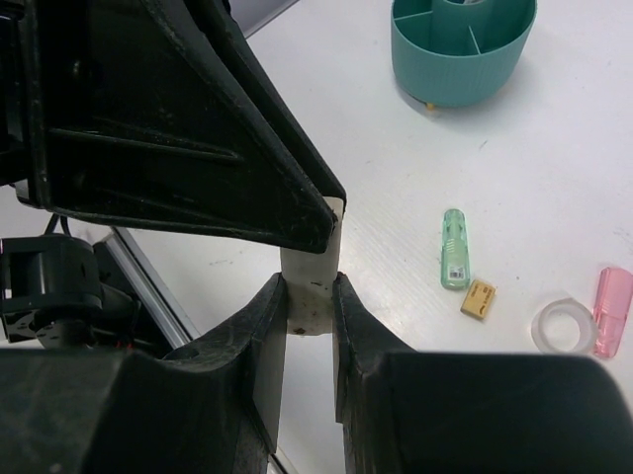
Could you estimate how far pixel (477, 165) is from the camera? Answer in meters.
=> about 0.439 meters
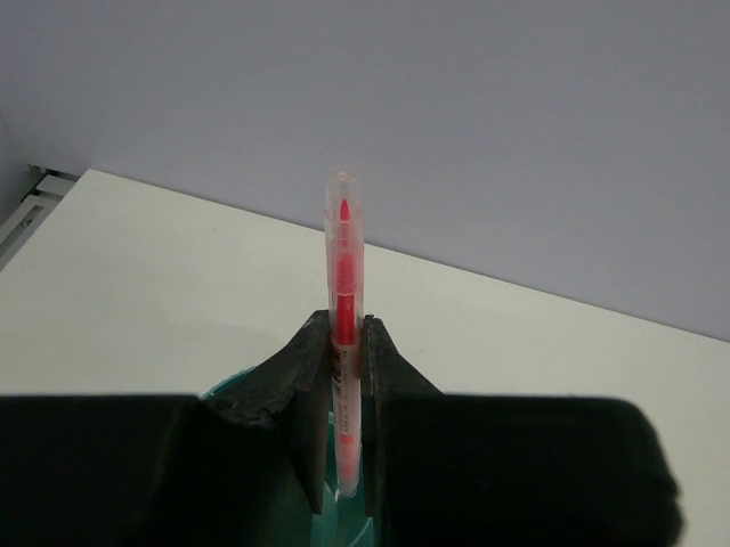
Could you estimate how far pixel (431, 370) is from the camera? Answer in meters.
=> about 0.393 meters
